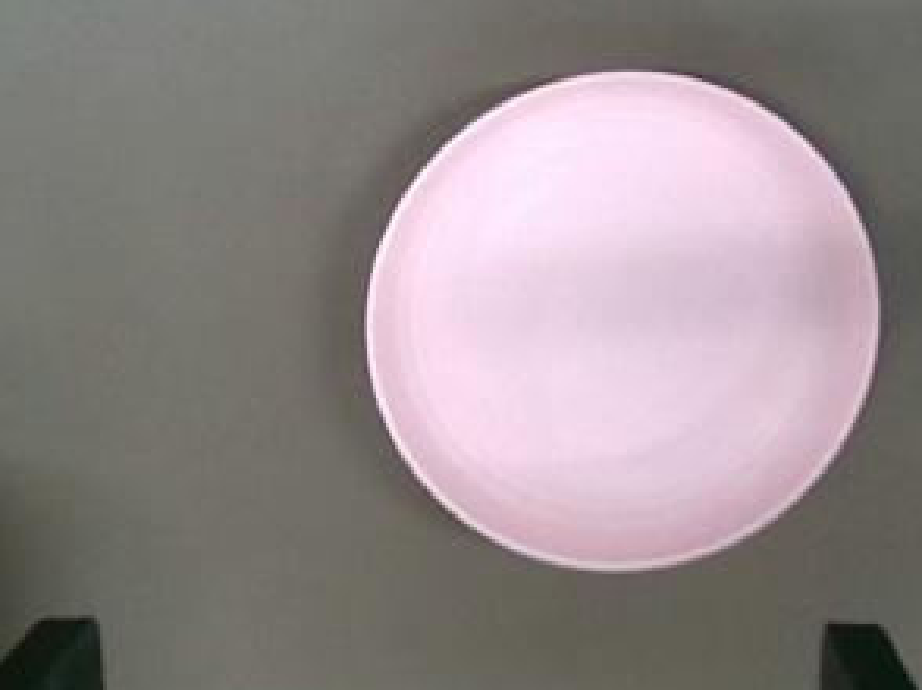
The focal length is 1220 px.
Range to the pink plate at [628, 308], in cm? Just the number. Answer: 49.1
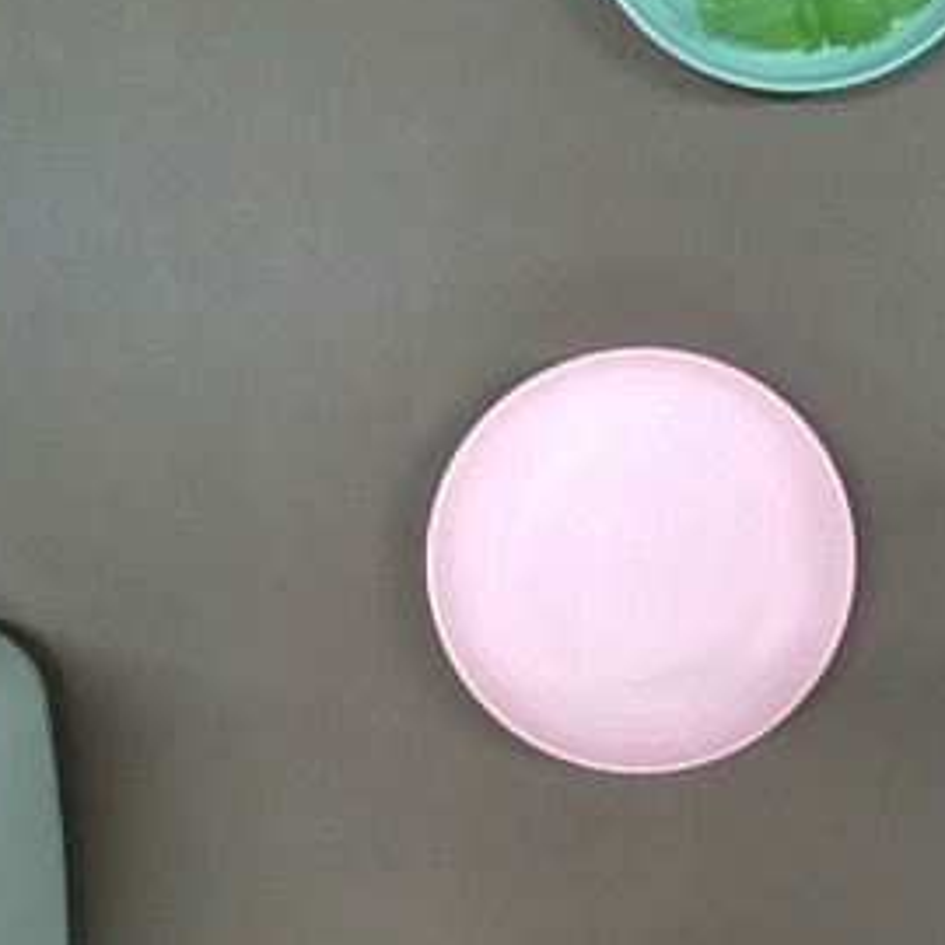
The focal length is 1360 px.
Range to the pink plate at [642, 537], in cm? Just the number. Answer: 64.8
